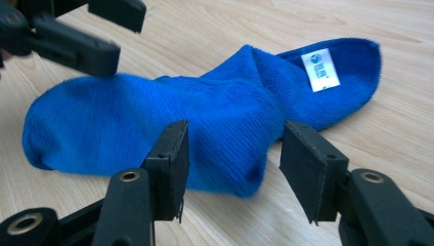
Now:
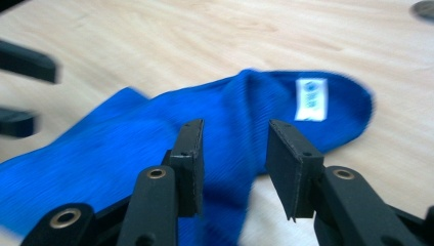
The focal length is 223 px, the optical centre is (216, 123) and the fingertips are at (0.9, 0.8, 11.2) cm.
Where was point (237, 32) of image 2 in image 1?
[305, 24]
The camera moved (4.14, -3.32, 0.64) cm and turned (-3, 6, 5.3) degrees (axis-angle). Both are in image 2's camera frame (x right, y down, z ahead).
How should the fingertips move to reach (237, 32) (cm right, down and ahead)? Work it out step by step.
Same point in image 1: (305, 24)
Lens distortion: small
Corrected for the turn = (305, 24) rotated by (3, -6, -5.3) degrees = (271, 7)
Disparity in x = 271 − 237 = 34 px
Pixels from centre = 271 − 216 = 55 px
Depth = (focal length × move right − pixels from centre × move ahead) / disparity = (223 × 4.14 − 55 × 0.64) / 34 = (923.22 − 35.2) / 34 = 888.02 / 34 = 26.1 cm
Right of the camera ≈ 2.6 cm
Down from the camera ≈ -10.7 cm
From the fingertips = (right, down, depth) − fingertips = (2.6, -10.7, 26.1) − (0.9, 0.8, 11.2) = (1.7, -11.5, 14.9) cm
Between the fingers? no
